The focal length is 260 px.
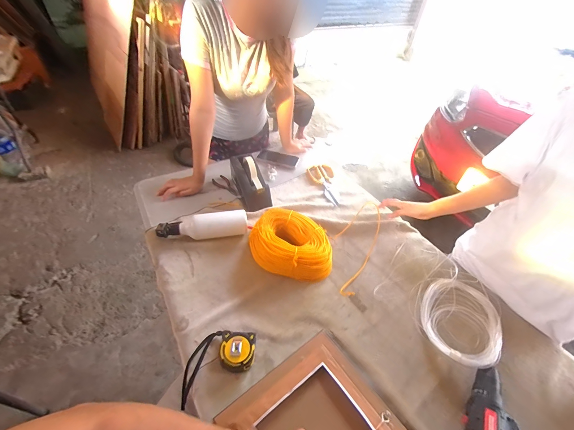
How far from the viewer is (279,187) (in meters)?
0.91

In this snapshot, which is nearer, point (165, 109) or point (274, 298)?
point (274, 298)

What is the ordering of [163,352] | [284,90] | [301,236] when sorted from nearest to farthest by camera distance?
[301,236] → [284,90] → [163,352]

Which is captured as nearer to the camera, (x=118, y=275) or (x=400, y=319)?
(x=400, y=319)

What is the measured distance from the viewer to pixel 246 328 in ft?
1.81

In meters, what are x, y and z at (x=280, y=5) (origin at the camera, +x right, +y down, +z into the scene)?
(-0.018, -0.611, 0.748)

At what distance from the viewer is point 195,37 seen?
2.153 feet

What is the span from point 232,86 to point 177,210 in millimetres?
418

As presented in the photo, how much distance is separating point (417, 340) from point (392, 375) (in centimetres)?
10.0

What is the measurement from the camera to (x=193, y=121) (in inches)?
30.79

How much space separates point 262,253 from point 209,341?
0.22 meters

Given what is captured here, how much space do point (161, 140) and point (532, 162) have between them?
273.0 centimetres

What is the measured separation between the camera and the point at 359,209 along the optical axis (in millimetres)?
849

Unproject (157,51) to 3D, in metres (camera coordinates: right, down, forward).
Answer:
(-1.039, -1.312, 2.057)

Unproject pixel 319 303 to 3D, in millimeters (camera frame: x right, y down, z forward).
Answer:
(76, 207, 603)

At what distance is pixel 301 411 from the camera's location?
436 mm

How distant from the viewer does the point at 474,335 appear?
22.47 inches

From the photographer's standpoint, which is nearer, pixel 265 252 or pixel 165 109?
pixel 265 252

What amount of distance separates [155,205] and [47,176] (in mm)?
2120

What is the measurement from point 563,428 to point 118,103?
309.5 centimetres

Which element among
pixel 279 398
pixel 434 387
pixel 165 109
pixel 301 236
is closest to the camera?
pixel 279 398

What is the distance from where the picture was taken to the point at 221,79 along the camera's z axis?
0.75 meters

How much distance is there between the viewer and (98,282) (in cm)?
143.0
